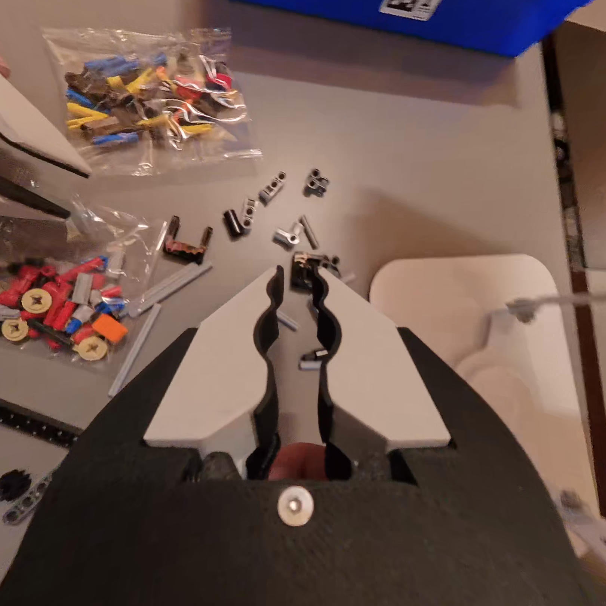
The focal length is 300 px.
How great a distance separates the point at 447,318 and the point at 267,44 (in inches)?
9.49

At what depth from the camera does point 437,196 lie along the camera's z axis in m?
0.24

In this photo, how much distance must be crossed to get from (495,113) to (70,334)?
0.36 meters

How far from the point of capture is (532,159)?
0.27m

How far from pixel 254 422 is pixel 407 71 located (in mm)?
297

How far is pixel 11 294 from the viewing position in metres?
0.15

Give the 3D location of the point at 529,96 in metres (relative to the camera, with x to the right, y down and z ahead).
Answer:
(0.209, -0.190, 0.277)

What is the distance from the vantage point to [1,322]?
157 millimetres

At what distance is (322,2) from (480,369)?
0.955 ft

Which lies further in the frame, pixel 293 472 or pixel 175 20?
pixel 175 20

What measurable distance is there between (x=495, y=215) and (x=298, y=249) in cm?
17.3

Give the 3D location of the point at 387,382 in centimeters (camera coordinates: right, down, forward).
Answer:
(2.2, 2.0, 7.7)

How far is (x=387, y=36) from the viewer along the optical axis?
0.803ft

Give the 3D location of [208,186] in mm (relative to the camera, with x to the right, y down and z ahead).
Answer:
(-62, -76, 195)

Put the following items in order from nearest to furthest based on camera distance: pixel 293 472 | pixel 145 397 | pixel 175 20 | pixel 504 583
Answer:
1. pixel 504 583
2. pixel 145 397
3. pixel 293 472
4. pixel 175 20

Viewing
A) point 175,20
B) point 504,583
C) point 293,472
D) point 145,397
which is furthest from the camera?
point 175,20

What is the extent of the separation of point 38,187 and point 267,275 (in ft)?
0.51

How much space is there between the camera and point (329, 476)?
0.18 metres

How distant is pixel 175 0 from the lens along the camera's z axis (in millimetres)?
203

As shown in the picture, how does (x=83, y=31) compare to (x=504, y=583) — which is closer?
(x=504, y=583)

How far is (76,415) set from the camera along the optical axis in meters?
0.16

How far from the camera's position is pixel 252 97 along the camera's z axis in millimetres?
210

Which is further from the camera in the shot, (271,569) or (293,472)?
(293,472)
